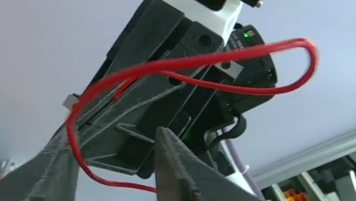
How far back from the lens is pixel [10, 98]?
I'd say 72.8 centimeters.
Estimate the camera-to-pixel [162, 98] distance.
The camera is 23.5 centimeters from pixel [162, 98].
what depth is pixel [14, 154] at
I'd estimate 79.0 centimeters.
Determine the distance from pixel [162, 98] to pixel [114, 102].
I'd say 4.7 centimeters.
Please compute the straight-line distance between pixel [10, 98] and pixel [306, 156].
About 63.9 centimeters.
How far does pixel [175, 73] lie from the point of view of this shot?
Pixel [175, 73] sits about 21.9 centimeters away.
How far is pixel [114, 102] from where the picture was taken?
Somewhere near 19.4 centimeters.
